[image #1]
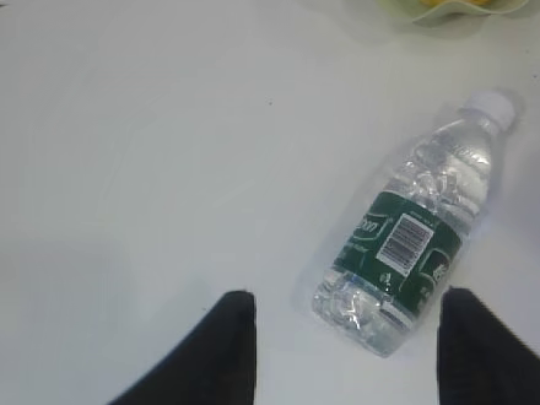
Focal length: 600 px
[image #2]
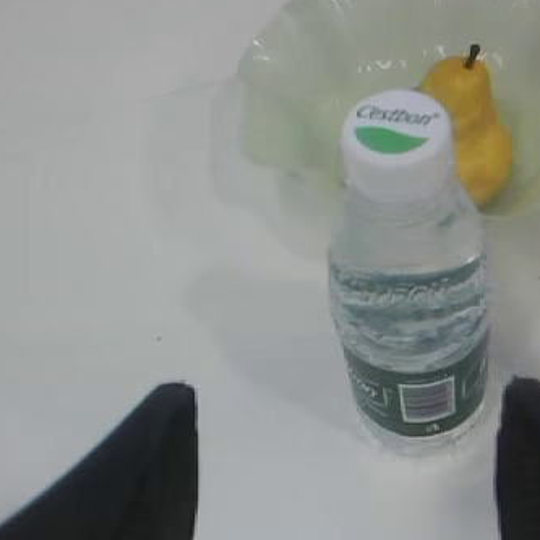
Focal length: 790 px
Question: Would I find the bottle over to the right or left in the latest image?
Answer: Right

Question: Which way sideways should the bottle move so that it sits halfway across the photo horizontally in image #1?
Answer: Left

